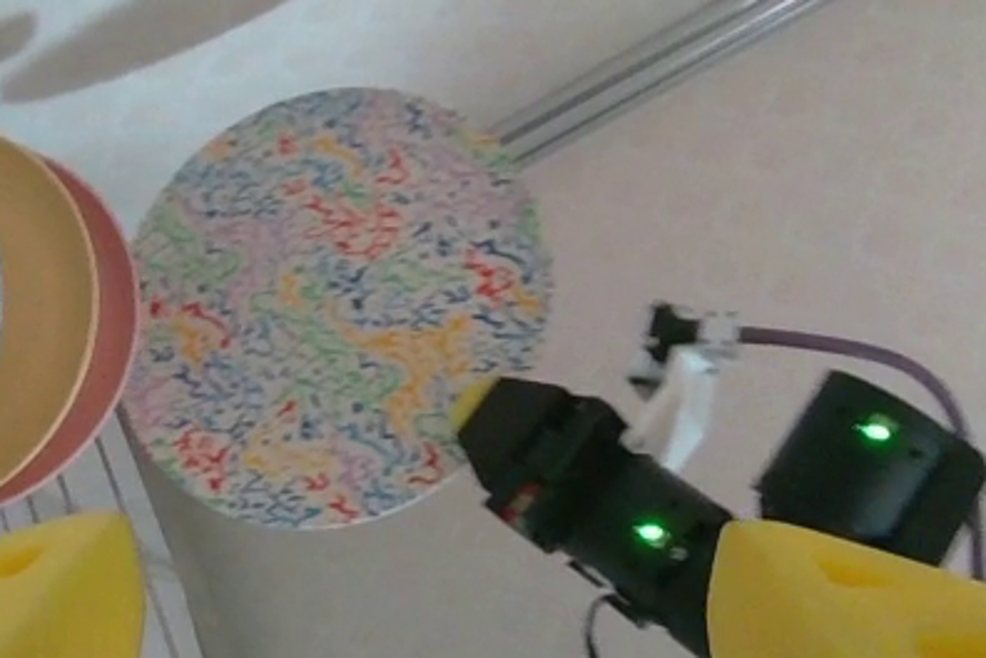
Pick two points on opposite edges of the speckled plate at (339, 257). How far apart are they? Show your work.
Real span ~ 24.4 cm
Opposite edges: (325, 525), (354, 90)
Span in pixels = sqrt((354 - 325)**2 + (525 - 90)**2) = 436 px
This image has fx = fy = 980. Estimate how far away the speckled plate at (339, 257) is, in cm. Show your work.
Distance = focal length * real span / span in pixels = 980 * 24.4 / 436 = 54.8 cm
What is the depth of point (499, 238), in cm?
51.9
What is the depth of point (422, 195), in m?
0.538
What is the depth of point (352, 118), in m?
0.562
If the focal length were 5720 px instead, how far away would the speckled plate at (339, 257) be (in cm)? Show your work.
Distance = focal length * real span / span in pixels = 5720 * 24.4 / 436 = 320.1 cm
